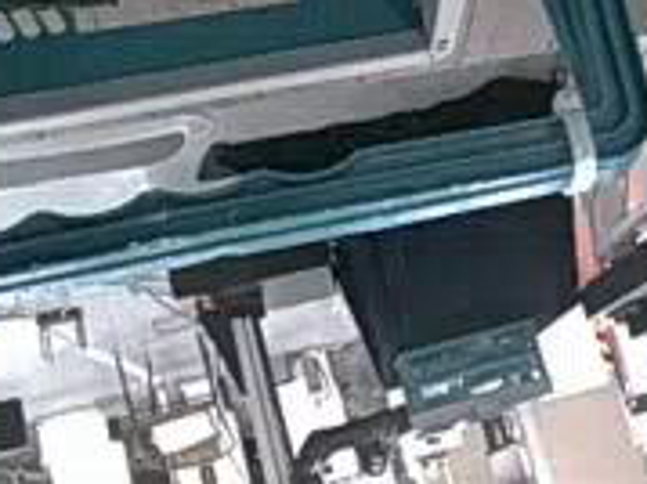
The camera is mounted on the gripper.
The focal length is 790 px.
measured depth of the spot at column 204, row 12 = 0.34 meters
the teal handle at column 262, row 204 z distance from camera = 0.15 meters
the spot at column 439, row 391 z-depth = 2.37 meters
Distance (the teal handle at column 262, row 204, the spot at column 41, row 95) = 0.21 meters
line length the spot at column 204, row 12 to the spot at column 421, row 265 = 2.16 meters
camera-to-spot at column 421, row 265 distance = 2.46 meters
